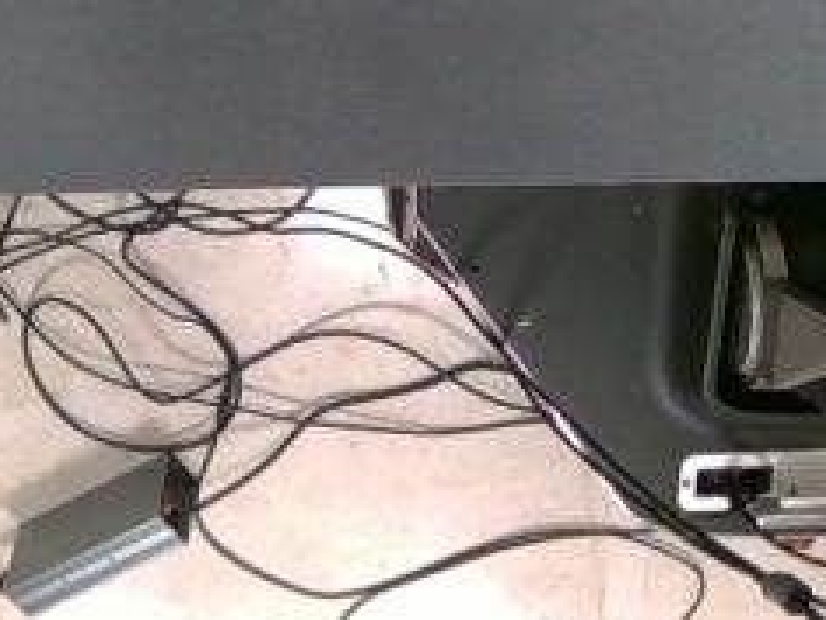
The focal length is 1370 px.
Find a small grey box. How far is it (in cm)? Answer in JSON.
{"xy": [134, 513], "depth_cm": 137.3}
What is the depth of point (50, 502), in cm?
143.4
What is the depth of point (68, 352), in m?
1.331
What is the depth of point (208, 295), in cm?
129.9
